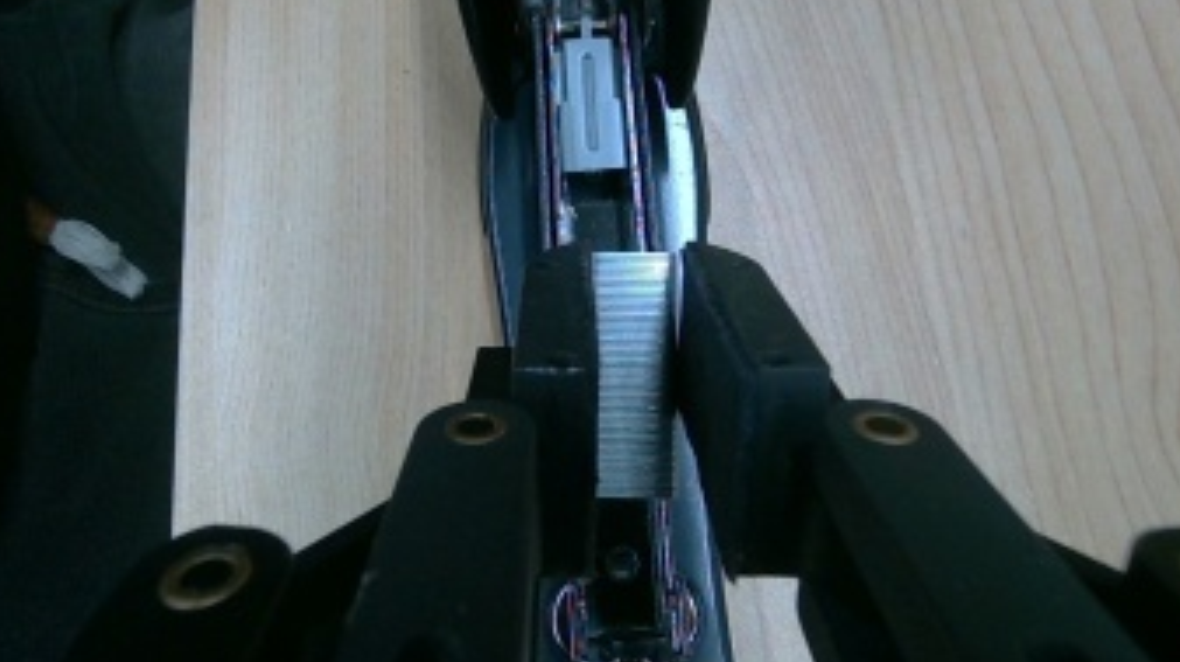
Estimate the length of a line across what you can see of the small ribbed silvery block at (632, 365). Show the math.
True size: about 3.2 cm
Edges: (632, 253), (632, 495)
Size in the image = 495 - 253 = 242 px
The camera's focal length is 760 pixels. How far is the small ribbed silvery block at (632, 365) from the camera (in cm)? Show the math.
Depth = focal length * true size / size in the image = 760 * 3.2 / 242 = 10.0 cm
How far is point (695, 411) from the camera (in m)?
0.092
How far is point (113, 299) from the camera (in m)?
0.274
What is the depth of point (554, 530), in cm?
7.8
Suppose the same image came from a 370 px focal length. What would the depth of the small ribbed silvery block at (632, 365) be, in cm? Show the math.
Depth = focal length * true size / size in the image = 370 * 3.2 / 242 = 4.9 cm
